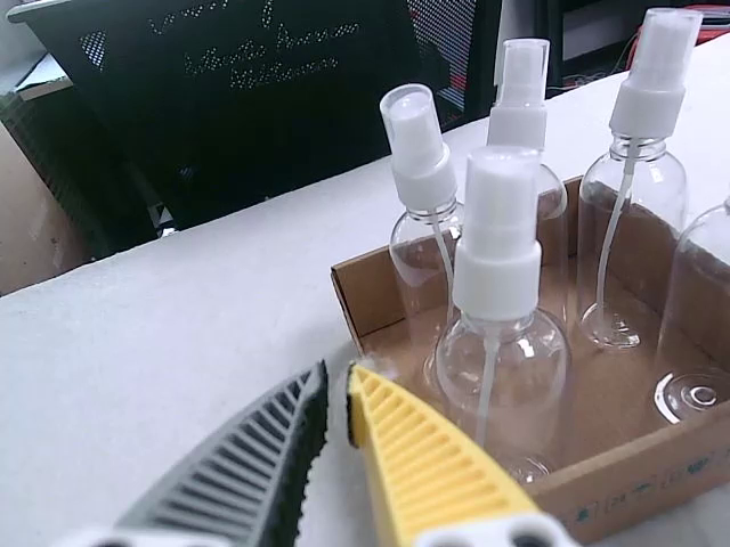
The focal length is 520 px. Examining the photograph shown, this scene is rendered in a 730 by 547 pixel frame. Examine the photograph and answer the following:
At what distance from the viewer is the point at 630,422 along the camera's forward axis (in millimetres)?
212

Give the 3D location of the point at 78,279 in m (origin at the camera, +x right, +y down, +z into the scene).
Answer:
(-0.193, 0.007, 0.357)

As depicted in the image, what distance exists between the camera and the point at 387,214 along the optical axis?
34.4 cm

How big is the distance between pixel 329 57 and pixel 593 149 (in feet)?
0.805

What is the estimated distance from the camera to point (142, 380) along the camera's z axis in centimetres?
28.2

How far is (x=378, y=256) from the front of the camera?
0.803ft

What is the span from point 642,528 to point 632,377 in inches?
2.55

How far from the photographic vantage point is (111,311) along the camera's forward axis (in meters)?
0.326

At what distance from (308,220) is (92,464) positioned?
0.627 ft

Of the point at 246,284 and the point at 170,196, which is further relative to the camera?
the point at 170,196

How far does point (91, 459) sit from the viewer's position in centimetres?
25.2

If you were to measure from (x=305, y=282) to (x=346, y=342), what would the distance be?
0.185 feet

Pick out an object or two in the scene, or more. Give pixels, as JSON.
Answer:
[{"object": "black mesh chair", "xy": [261, 104]}]

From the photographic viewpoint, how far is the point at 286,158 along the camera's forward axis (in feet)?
1.687

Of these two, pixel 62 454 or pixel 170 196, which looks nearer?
pixel 62 454

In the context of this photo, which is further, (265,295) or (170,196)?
(170,196)

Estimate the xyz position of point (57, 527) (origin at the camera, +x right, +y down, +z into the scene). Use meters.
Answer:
(-0.135, 0.115, 0.230)

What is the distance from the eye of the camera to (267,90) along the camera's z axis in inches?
18.39
